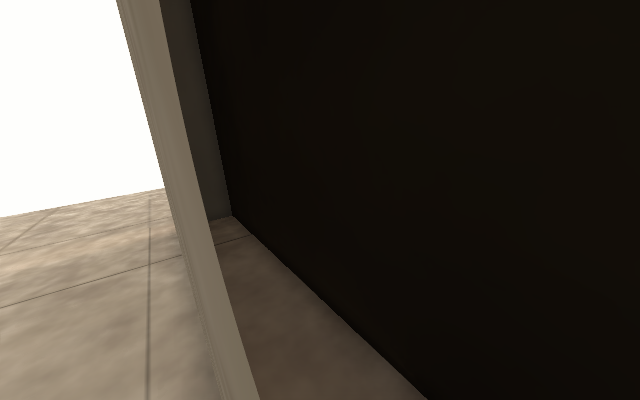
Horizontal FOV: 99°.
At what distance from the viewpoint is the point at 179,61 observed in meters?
0.882

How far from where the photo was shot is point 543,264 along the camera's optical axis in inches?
7.13

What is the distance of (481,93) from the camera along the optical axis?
0.624ft

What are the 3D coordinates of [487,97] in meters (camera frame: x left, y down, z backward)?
(-0.114, -0.070, -0.187)

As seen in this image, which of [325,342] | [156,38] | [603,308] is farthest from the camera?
[325,342]

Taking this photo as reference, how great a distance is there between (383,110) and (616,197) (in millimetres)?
180

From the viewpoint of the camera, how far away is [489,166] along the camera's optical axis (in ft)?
0.645

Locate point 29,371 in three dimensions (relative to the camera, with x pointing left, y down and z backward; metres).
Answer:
(0.435, 0.257, -0.411)

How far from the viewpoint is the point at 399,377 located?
13.48 inches

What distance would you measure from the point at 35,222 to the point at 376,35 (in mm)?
1713

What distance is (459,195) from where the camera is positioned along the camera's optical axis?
0.222 metres

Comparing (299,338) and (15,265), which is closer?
(299,338)

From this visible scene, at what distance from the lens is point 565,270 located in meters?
0.171

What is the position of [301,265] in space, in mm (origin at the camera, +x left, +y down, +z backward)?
(37, 133, -556)

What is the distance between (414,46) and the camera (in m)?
0.226

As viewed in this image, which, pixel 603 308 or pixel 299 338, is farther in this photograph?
pixel 299 338

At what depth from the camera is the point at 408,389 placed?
1.071 ft

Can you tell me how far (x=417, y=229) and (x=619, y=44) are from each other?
17.8 cm

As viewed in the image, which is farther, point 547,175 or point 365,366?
point 365,366

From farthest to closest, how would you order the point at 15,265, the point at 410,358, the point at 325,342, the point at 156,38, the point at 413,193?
the point at 15,265, the point at 325,342, the point at 410,358, the point at 413,193, the point at 156,38

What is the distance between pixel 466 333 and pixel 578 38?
0.229 meters

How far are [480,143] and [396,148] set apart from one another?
82 millimetres

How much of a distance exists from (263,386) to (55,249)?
0.969 m
